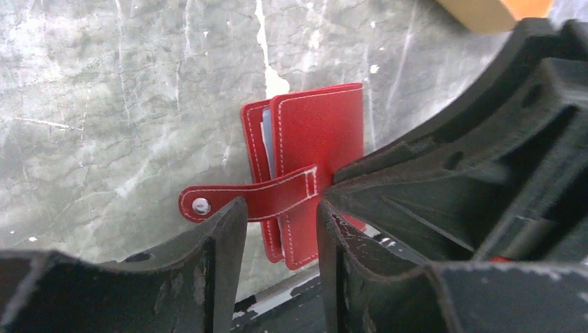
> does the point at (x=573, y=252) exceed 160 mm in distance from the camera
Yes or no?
No
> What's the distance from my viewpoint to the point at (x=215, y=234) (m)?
Approximately 0.095 m
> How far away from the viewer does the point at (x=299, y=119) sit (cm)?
Approximately 16.1 cm
